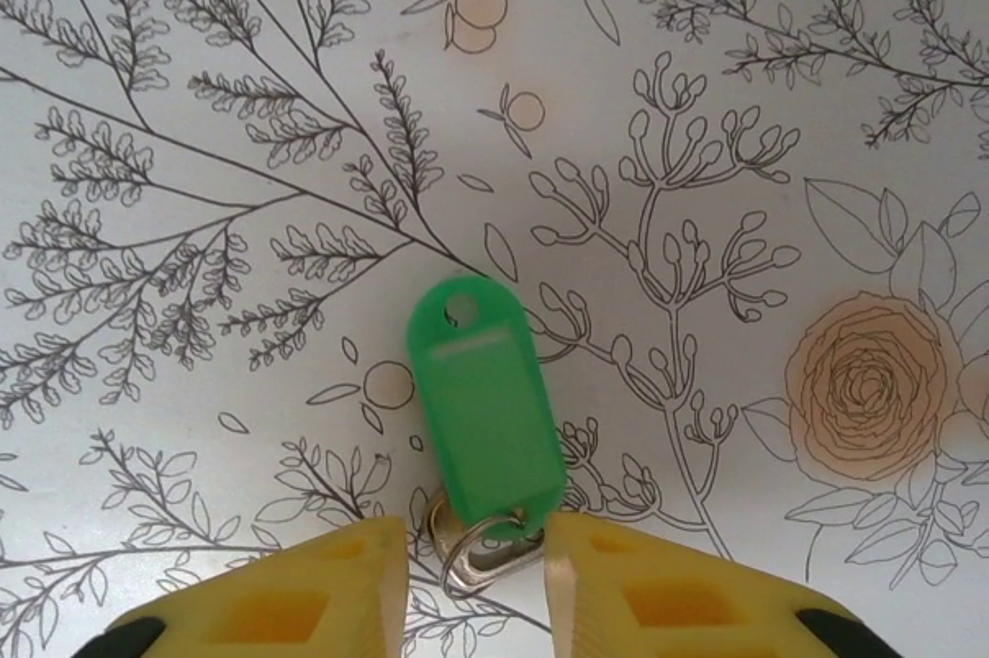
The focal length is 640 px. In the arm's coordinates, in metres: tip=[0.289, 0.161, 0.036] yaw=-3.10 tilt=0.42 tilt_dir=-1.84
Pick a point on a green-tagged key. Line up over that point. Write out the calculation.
Green-tagged key: at (477, 374)
Going straight down, the gripper lands at: (460, 497)
Gap right in the image ≈ 0.003 m
Gap up in the image ≈ 0.022 m
Image right, in the arm's axes = (cos(yaw), sin(yaw)) = (cos(-3.10), sin(-3.10)) = (-0.999, -0.042)
Image up, in the arm's axes = (-sin(yaw), cos(yaw)) = (0.042, -0.999)
Move = gap right × image right + gap up × image up = 0.003 × (-0.999, -0.042) + 0.022 × (0.042, -0.999) = (-0.002, -0.022) m
Goal = tip + move = (0.289, 0.161) + (-0.002, -0.022) = (0.287, 0.139) m
Distance to move = √((-0.002)² + (-0.022)²) = 0.022 m
Lined up to begin with (within 0.02 m)? 0.022 ≥ 0.02, so no
